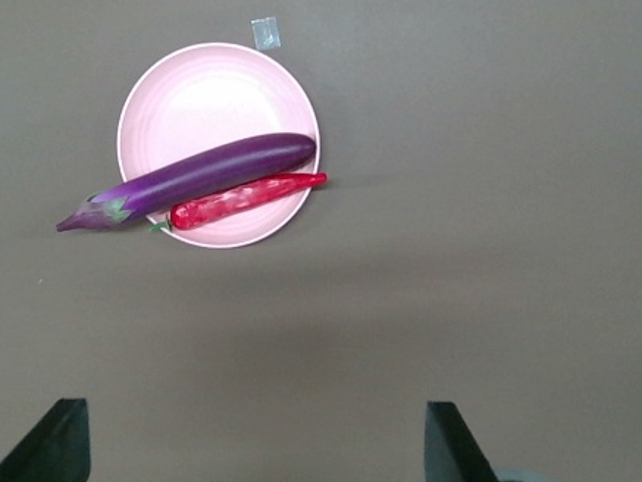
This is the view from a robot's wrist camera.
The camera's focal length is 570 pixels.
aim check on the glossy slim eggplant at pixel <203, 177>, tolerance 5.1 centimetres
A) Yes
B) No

B

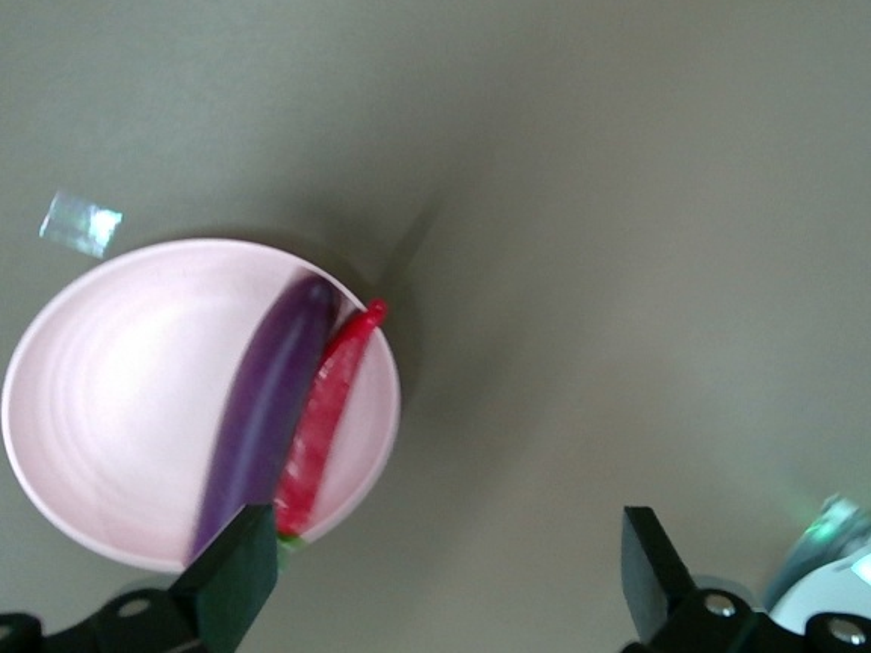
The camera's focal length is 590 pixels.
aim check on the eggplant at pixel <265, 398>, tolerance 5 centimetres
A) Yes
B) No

B

